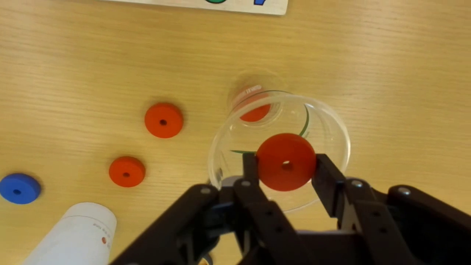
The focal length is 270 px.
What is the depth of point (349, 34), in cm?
24.9
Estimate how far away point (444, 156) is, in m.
0.33
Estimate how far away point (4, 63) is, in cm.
23.8
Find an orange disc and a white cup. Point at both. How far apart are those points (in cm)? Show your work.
Orange disc: at (283, 156), depth ~ 16.2 cm
White cup: at (79, 236), depth ~ 27.6 cm
Offset across the image ~ 21.0 cm
Depth offset = 27.6 - 16.2 = 11.4 cm
Distance = sqrt(offset across the image**2 + depth offset**2) = sqrt(21.0**2 + 11.4**2) = 23.9 cm
